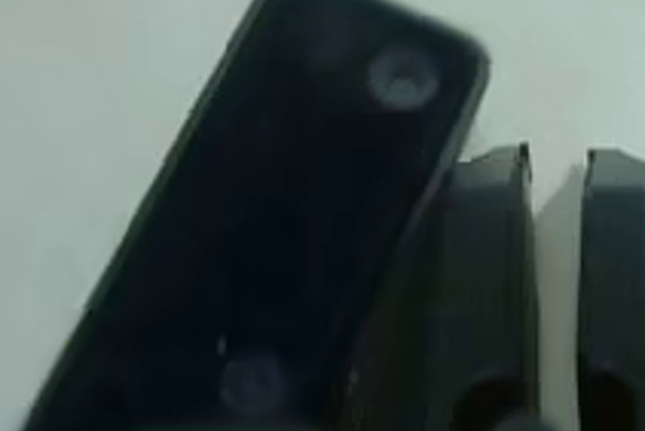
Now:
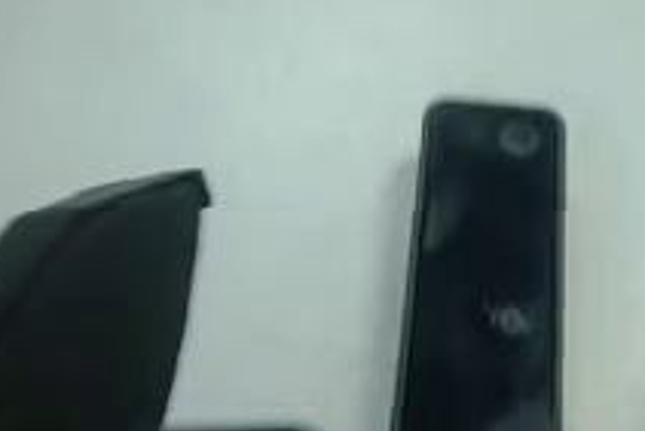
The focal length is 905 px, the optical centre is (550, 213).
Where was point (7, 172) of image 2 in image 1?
out of view
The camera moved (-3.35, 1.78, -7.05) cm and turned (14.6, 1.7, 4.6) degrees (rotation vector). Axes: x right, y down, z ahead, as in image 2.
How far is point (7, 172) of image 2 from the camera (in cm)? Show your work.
Match in image 1: out of view, so can't triangulate
Depth ≈ 17.3 cm
